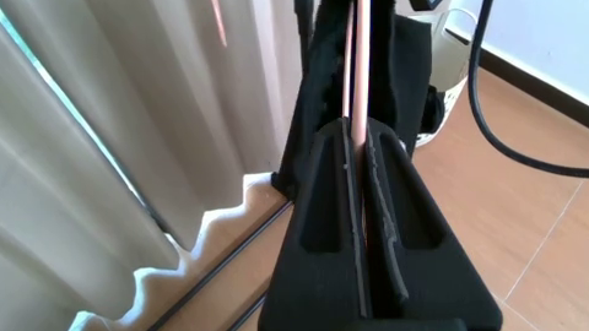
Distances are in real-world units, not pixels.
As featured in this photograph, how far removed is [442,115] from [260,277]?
28.52 inches

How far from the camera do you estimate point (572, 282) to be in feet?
3.590

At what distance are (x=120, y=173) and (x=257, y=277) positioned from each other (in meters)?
0.508

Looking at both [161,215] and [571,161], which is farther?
[571,161]

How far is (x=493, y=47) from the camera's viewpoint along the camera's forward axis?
1472 millimetres

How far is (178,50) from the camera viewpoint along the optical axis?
2.697ft

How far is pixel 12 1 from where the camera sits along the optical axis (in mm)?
572

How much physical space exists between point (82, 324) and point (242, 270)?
450 mm

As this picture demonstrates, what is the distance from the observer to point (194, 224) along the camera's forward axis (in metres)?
1.237

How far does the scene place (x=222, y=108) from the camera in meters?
1.033

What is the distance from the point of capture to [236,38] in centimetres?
89.8

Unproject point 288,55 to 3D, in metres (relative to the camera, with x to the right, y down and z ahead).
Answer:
(-0.014, -0.289, 1.038)

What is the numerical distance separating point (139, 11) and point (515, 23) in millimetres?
1264

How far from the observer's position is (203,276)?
1.218 metres

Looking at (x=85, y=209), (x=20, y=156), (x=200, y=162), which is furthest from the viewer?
(x=200, y=162)

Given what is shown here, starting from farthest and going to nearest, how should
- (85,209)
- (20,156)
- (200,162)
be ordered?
(200,162), (85,209), (20,156)

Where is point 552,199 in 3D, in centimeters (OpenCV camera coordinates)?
(84.7, 11.2, 124.6)

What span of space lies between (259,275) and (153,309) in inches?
12.12

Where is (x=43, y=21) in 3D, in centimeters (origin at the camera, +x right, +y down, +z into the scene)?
(-37.6, -21.8, 61.5)

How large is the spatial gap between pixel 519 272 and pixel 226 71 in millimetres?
994

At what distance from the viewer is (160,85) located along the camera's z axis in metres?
0.847

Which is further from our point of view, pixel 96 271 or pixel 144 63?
pixel 96 271

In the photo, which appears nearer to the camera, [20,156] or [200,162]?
[20,156]
